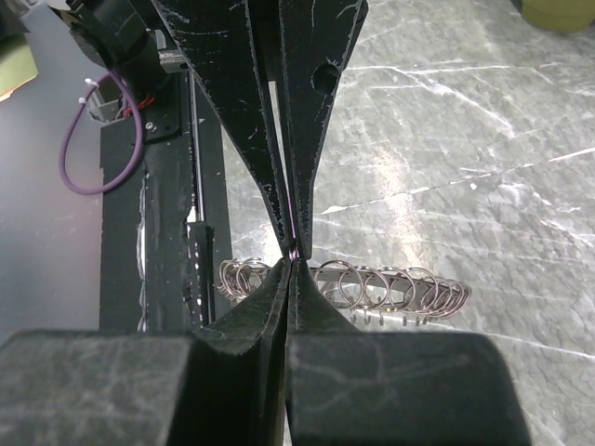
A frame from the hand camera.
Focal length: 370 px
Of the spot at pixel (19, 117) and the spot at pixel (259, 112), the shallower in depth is the spot at pixel (259, 112).
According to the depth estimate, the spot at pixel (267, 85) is 10.6 cm from the camera.
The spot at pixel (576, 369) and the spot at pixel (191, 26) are 36.0 cm apart.
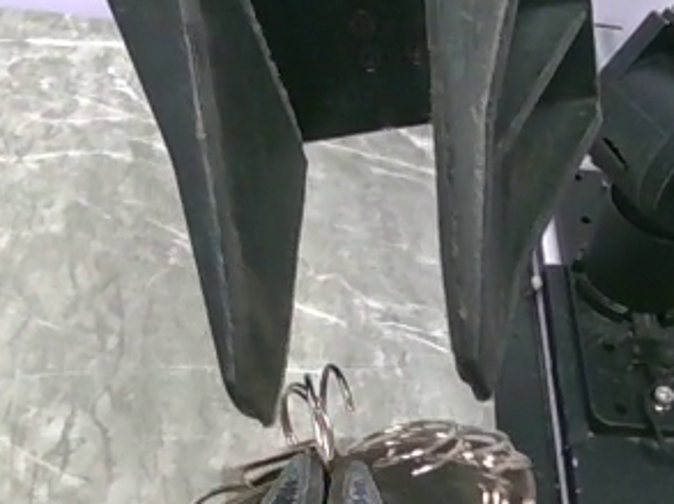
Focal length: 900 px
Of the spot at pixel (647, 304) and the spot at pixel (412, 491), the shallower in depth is the spot at pixel (412, 491).
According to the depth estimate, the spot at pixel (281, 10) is 18.6 cm from the camera.
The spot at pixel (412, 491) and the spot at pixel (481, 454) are 1.6 cm apart.
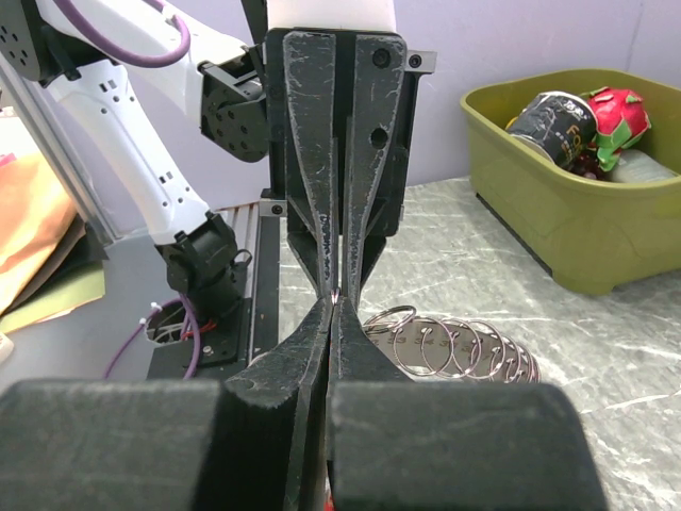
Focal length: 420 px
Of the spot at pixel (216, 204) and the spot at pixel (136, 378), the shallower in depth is the spot at pixel (136, 378).
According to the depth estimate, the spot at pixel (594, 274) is 50.1 cm from the camera.
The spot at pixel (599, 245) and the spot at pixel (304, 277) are 39.3 cm apart.
